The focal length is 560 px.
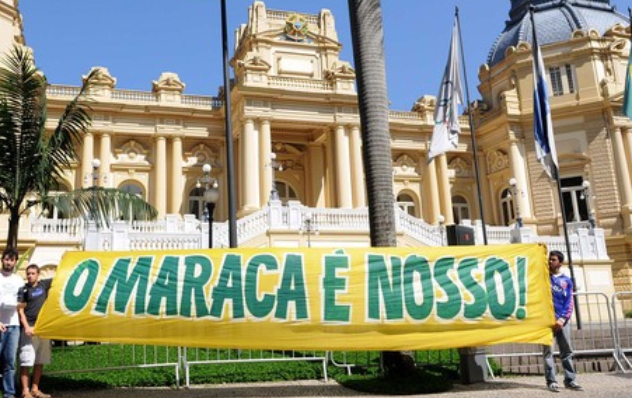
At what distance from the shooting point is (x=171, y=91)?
32222mm

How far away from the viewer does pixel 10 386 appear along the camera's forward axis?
24.8ft

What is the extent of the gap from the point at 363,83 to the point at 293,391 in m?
5.40

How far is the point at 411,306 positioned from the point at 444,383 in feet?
4.43

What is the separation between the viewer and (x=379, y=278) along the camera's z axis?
28.7ft

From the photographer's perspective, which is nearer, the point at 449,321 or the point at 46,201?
the point at 449,321

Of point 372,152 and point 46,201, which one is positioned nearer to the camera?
point 372,152

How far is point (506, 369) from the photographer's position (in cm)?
1064

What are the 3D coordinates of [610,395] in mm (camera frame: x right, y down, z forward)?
(4172, 2791, 8502)

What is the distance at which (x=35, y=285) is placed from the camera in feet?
26.7

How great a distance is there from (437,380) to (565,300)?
2.31 m

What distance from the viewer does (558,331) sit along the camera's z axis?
9015 mm

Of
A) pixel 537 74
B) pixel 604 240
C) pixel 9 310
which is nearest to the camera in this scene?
pixel 9 310

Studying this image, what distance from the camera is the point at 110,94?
1212 inches

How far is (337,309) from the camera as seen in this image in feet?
28.1

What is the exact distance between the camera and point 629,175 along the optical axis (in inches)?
1300

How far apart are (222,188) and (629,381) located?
25.4 metres

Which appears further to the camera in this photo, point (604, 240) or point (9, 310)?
point (604, 240)

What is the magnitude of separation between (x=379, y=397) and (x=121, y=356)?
5.47 m

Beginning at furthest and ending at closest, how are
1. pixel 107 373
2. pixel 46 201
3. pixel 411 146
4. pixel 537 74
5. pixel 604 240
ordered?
pixel 411 146 > pixel 604 240 > pixel 537 74 > pixel 46 201 > pixel 107 373

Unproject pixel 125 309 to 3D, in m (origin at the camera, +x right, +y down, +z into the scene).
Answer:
(-2.83, 1.63, 8.26)

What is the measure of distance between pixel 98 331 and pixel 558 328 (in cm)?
686

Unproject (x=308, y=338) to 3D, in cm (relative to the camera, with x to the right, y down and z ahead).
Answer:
(-11, 205, 845)
